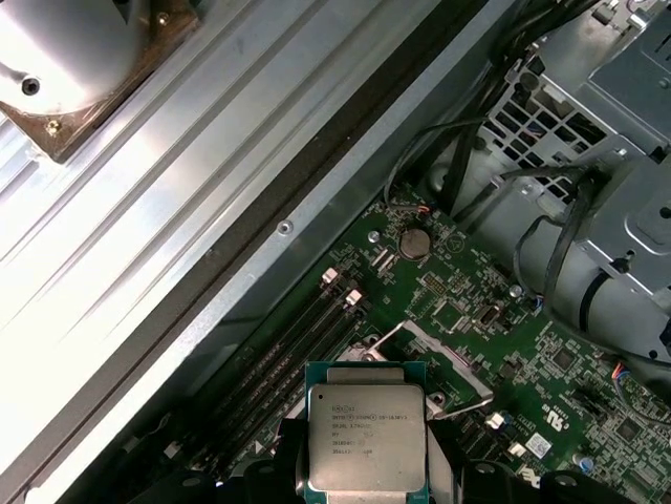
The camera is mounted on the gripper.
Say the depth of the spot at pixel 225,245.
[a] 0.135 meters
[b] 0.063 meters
a
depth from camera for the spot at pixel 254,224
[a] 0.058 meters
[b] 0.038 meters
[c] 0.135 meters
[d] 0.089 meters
c
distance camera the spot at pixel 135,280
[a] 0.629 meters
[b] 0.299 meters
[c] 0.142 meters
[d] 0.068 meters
b
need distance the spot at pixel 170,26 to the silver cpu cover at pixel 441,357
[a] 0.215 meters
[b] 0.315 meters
b
